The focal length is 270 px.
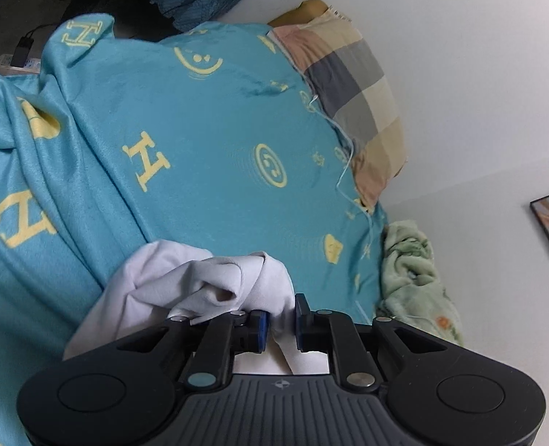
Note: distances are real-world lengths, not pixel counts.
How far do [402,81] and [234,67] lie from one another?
3.011 feet

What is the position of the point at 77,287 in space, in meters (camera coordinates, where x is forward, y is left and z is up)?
(0.133, 0.123, -0.038)

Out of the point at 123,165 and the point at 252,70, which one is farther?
the point at 252,70

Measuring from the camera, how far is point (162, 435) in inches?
1.48

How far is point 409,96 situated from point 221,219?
1113 mm

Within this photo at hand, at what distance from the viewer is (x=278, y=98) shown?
50.2 cm

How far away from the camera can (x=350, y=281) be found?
0.58m

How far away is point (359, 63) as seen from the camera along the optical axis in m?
0.79

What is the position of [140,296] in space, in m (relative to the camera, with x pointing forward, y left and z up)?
(0.126, 0.070, -0.038)

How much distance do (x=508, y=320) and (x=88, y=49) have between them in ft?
4.19

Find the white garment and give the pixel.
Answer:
(221, 292)

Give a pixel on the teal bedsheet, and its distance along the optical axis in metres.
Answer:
(214, 128), 0.309 metres

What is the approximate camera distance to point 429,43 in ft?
2.64

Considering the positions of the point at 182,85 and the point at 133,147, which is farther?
the point at 182,85

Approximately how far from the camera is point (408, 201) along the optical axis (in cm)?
140.3

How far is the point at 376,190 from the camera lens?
0.96 m

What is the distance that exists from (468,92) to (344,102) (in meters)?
0.69

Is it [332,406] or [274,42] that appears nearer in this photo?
[332,406]

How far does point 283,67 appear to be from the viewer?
58.3 cm
